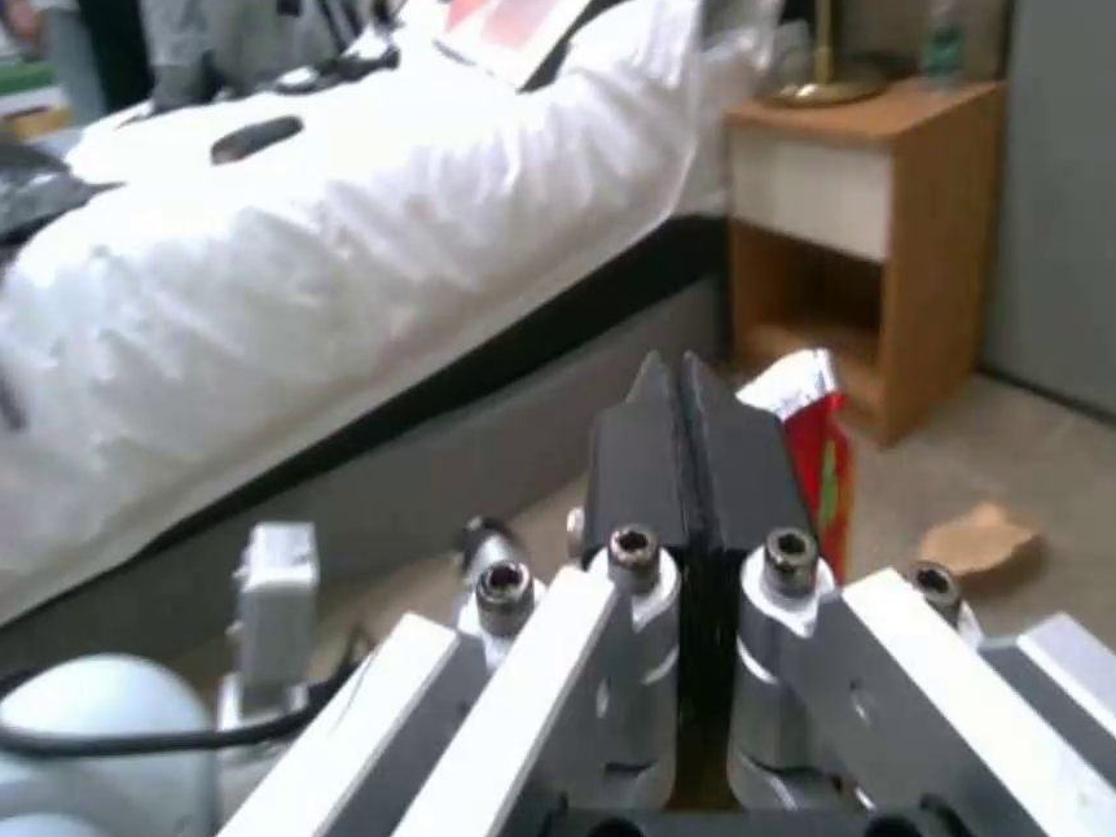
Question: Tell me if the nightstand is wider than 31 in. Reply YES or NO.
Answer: NO.

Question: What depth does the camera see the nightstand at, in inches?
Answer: 41.2 in.

